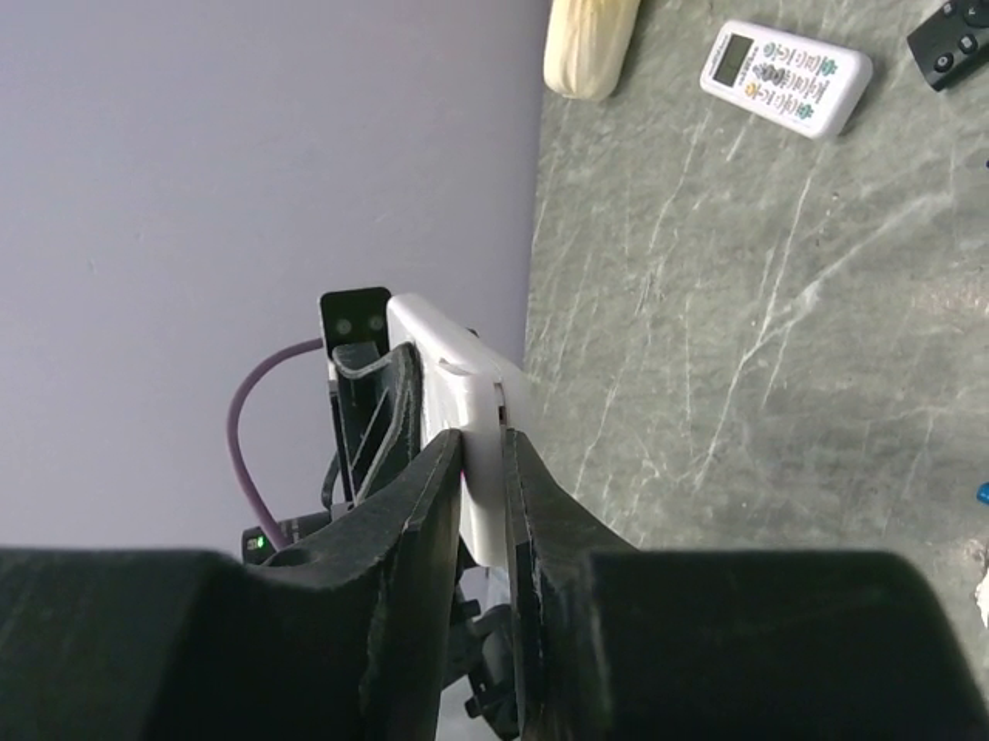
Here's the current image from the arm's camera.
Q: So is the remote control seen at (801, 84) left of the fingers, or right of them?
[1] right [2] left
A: 1
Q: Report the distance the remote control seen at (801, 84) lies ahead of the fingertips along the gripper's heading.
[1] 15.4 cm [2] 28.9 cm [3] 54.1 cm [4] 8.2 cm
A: 2
